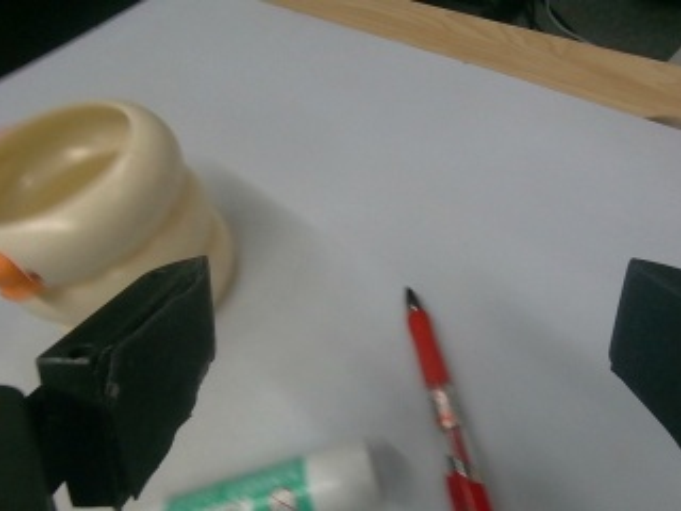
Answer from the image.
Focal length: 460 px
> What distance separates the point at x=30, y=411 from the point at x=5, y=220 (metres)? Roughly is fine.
0.21 metres
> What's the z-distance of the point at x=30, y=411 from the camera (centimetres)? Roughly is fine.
6 centimetres
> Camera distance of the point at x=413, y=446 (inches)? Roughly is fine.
8 inches
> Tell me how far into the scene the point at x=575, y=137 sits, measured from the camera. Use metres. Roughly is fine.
0.29 metres
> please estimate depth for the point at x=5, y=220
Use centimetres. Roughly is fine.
23 centimetres
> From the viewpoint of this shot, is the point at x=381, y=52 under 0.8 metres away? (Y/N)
Y
